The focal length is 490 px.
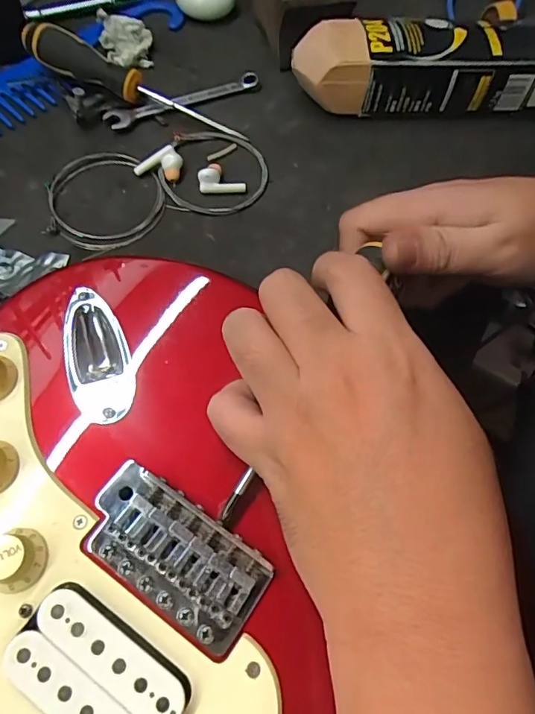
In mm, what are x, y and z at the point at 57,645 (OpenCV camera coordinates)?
(-80, 109, 187)

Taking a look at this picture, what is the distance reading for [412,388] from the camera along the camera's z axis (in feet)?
0.588

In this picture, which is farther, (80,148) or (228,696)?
(80,148)

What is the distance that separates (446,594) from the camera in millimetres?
159

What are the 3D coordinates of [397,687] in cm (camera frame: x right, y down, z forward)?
(4.0, 10.2, 15.2)

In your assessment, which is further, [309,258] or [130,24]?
[130,24]

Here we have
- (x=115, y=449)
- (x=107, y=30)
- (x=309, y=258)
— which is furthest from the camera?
(x=107, y=30)

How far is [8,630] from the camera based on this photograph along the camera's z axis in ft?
0.635

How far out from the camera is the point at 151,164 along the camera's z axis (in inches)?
14.55

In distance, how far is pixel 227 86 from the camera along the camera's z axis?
1.385ft

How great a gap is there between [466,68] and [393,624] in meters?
0.393

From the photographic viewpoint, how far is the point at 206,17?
0.471 meters

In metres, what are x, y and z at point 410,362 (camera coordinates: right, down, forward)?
(0.053, 0.002, 0.183)

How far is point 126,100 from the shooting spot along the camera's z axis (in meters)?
0.398

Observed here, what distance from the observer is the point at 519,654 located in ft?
0.516

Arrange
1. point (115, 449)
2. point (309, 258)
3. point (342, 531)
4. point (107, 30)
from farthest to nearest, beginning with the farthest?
1. point (107, 30)
2. point (309, 258)
3. point (115, 449)
4. point (342, 531)

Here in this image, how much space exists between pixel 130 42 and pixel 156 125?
0.312ft

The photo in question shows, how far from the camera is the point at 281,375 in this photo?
19.3cm

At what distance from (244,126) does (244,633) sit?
14.36 inches

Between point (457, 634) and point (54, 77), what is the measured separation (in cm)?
47.3

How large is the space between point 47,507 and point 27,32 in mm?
379

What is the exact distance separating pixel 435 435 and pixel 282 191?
0.259 metres

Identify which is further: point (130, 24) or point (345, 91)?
point (130, 24)
